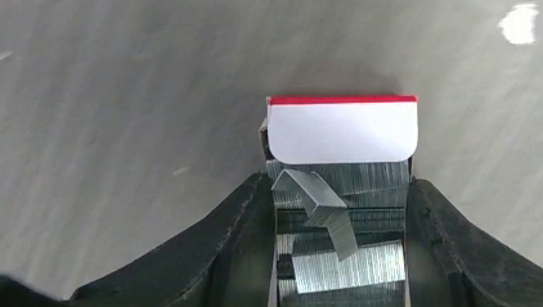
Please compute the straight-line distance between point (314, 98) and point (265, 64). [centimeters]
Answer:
around 1.8 centimetres
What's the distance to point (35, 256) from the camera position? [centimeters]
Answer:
around 17.3 centimetres
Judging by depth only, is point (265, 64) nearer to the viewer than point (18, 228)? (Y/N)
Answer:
Y
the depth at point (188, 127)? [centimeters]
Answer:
around 15.2 centimetres
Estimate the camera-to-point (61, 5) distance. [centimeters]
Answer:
around 14.2 centimetres
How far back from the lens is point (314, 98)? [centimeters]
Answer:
around 13.2 centimetres
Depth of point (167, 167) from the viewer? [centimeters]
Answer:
around 15.7 centimetres
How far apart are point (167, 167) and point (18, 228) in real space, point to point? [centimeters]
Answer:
around 4.8 centimetres
